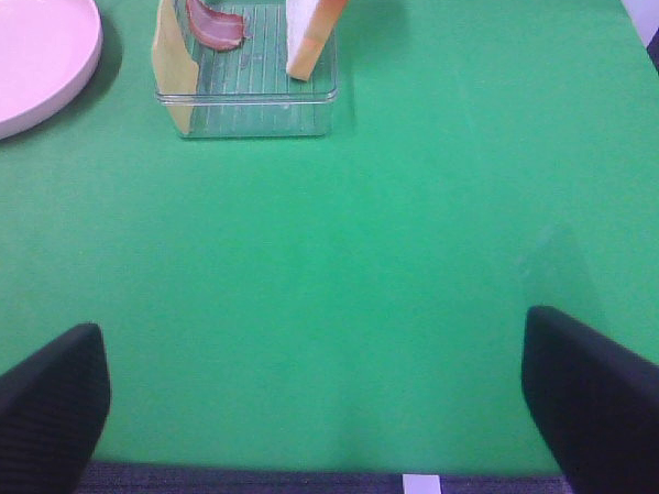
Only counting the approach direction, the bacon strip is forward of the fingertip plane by 43 cm.
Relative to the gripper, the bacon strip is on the left.
